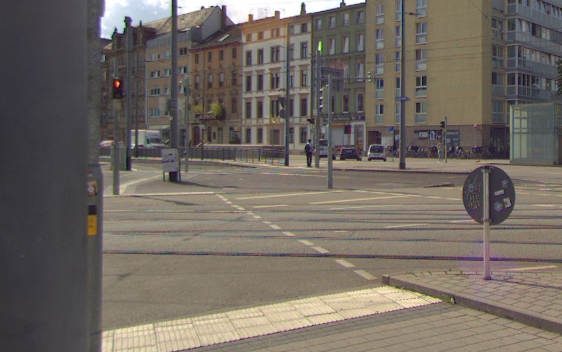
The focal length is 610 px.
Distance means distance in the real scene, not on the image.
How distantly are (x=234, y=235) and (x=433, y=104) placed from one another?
5508cm

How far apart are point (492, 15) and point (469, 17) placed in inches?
88.7

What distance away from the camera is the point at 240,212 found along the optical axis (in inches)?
490

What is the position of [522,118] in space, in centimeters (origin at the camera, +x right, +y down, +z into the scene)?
(1739, -394, 4161)

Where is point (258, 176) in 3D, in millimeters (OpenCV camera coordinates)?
(-813, -17, 24499)

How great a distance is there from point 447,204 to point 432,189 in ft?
13.4

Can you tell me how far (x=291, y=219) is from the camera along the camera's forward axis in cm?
1141

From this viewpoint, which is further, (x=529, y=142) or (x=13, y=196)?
(x=529, y=142)

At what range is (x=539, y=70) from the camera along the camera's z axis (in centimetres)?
6095

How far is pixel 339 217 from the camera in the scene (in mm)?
11399

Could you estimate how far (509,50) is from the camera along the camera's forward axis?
59.1 m

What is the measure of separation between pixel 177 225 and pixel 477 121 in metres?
51.0

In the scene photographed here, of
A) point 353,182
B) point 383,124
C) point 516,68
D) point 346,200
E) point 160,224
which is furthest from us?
point 383,124

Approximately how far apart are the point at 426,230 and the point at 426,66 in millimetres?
55075

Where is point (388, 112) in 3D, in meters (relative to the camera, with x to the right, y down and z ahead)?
(11.80, -6.68, 66.25)

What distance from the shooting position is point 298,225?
10.5 m

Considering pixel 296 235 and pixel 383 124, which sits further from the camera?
pixel 383 124

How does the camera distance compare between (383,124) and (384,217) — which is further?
(383,124)

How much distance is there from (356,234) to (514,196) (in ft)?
10.5

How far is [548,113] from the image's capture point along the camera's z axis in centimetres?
4002

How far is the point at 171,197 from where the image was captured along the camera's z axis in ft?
50.8

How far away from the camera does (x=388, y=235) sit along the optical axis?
361 inches

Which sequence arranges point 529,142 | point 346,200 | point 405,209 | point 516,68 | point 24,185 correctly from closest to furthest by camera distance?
point 405,209 → point 346,200 → point 24,185 → point 529,142 → point 516,68
